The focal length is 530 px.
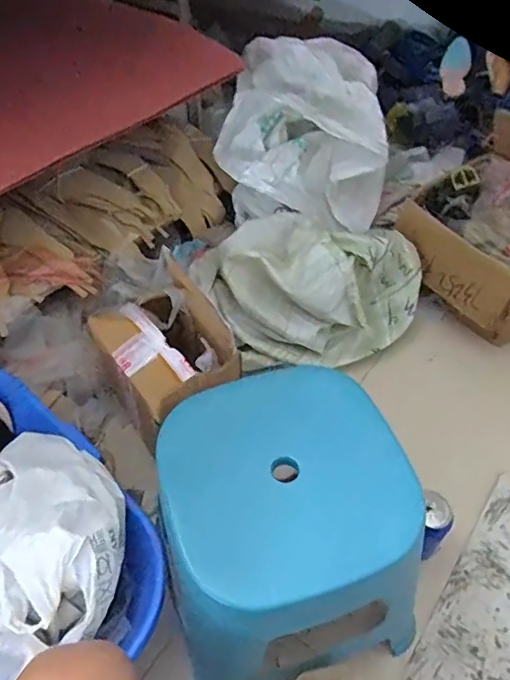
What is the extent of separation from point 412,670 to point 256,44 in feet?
4.43

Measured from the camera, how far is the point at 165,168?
3.883 feet

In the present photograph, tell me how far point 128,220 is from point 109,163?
13.2cm

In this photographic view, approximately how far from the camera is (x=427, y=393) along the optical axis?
98.4 centimetres

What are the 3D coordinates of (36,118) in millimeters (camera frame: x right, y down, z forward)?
(-452, -460, 1102)

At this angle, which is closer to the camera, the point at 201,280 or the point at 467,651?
the point at 467,651

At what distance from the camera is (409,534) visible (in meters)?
0.51

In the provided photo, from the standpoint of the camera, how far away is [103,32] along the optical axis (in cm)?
106.3

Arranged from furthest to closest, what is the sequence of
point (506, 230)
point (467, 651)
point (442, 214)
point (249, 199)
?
1. point (249, 199)
2. point (442, 214)
3. point (506, 230)
4. point (467, 651)

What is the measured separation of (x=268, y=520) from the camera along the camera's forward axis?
538 millimetres

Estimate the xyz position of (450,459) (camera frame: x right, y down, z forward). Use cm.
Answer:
(33.3, 20.3, 90.4)

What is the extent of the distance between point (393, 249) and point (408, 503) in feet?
2.09

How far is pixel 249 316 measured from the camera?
3.149 feet

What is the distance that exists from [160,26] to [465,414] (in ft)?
3.26

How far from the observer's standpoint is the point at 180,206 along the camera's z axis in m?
1.17

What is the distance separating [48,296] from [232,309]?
333 mm

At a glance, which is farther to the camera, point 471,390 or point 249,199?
point 249,199

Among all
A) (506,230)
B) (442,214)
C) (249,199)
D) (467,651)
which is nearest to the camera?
(467,651)

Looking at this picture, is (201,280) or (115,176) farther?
(115,176)

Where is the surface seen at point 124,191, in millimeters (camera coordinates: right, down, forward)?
(-273, -311, 1112)

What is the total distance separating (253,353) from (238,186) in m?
0.46

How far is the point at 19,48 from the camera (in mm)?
980

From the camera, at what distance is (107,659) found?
460 millimetres
